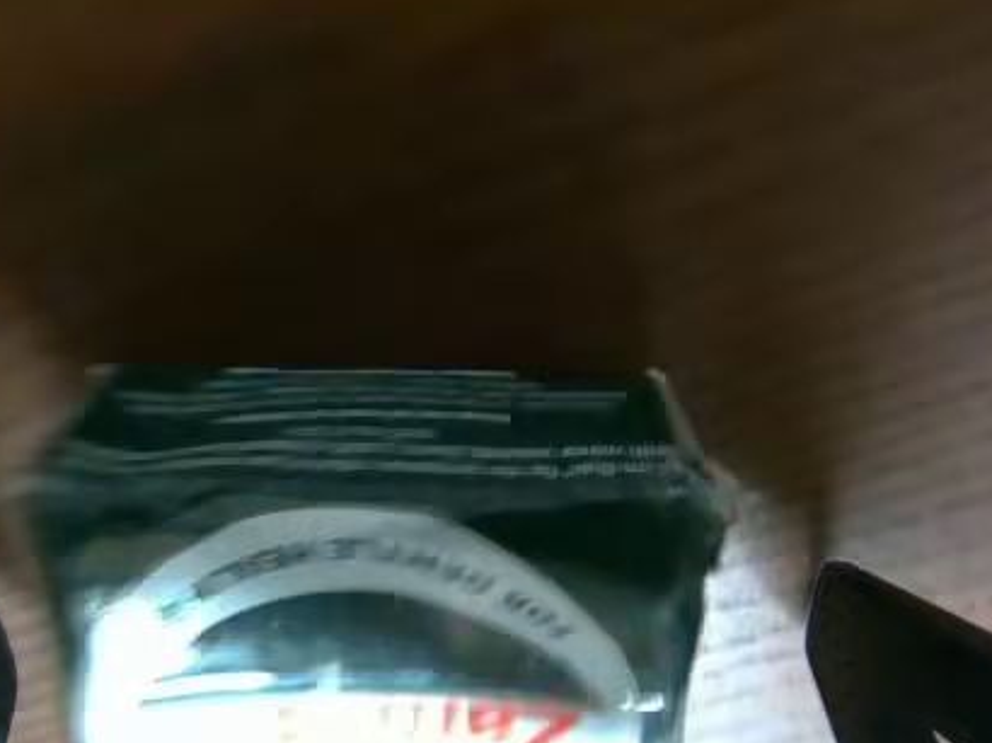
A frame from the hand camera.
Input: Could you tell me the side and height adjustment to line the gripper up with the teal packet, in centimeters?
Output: 0 centimeters left and 3 centimeters up
